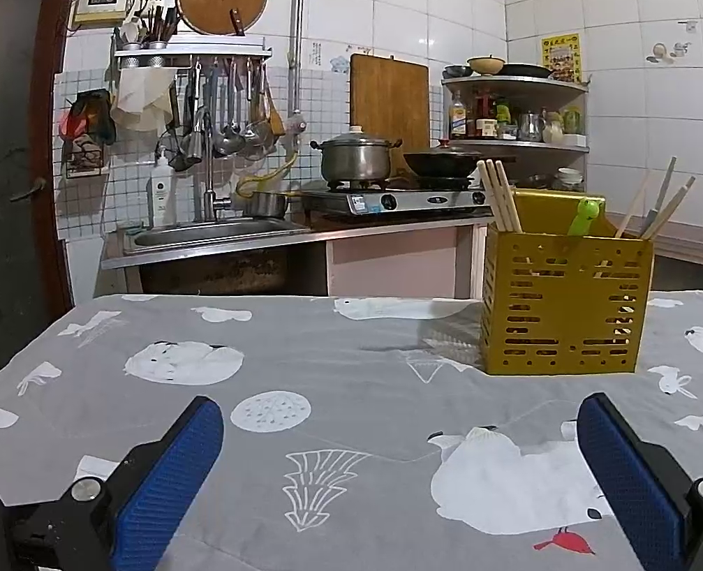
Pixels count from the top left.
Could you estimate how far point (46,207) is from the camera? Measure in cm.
125 cm.
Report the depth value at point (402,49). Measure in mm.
1828 mm.
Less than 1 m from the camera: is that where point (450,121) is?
No.
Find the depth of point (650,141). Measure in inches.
62 in.
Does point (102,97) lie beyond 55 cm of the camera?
Yes.
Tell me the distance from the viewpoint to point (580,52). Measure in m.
1.77 m.
